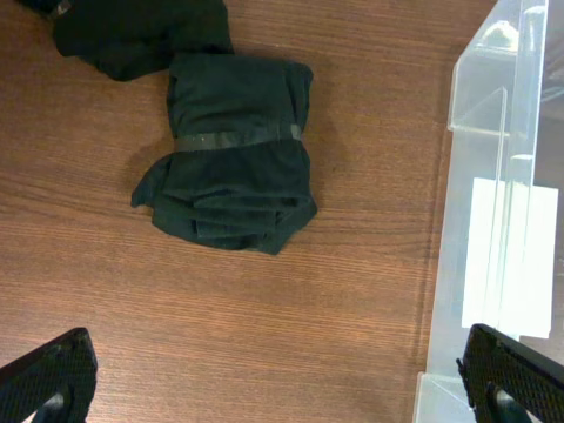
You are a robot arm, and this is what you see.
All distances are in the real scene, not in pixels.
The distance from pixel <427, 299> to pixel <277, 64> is 228 millimetres.
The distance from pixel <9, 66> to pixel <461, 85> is 398 millimetres.
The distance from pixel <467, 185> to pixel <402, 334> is 131 millimetres.
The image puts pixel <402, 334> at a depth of 313 millimetres.
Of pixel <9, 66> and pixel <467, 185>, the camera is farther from pixel <9, 66>.
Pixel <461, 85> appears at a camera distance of 320 millimetres.
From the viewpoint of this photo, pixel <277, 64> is 303 millimetres away.
